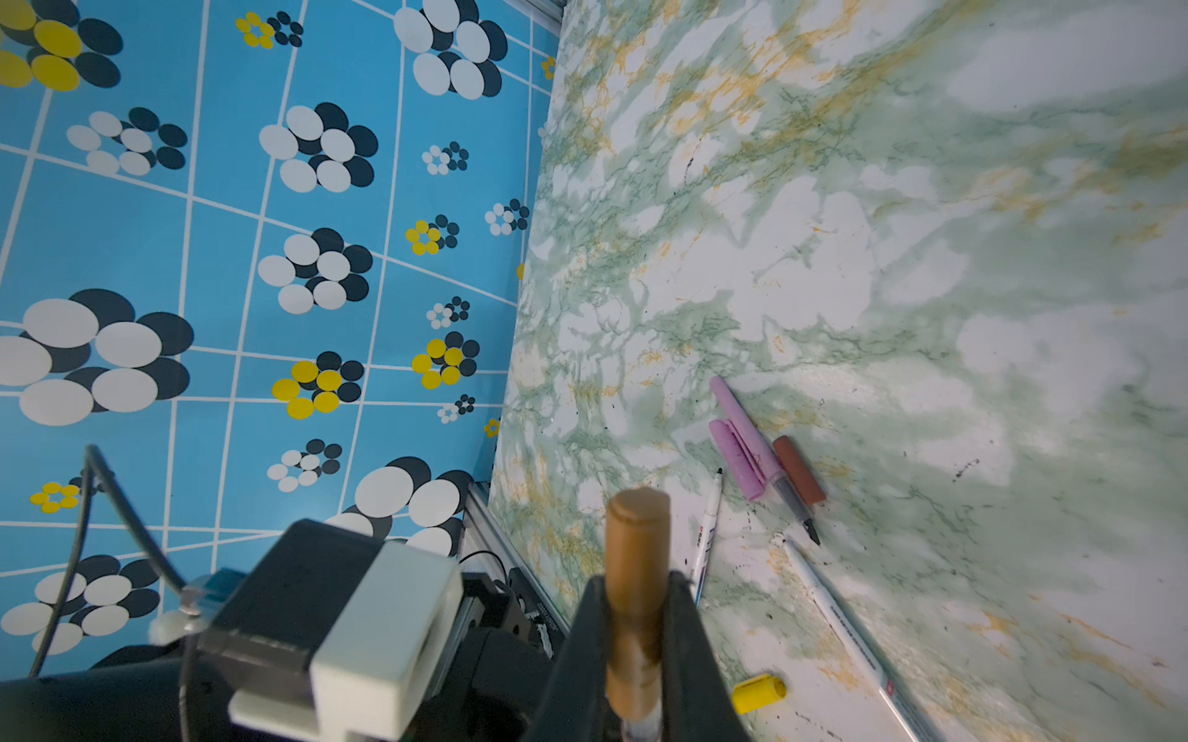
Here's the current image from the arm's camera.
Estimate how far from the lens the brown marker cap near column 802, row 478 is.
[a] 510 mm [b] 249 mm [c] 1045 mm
b
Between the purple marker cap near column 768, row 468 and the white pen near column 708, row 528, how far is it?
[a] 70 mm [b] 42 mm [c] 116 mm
a
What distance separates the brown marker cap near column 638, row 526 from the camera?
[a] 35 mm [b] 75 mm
b
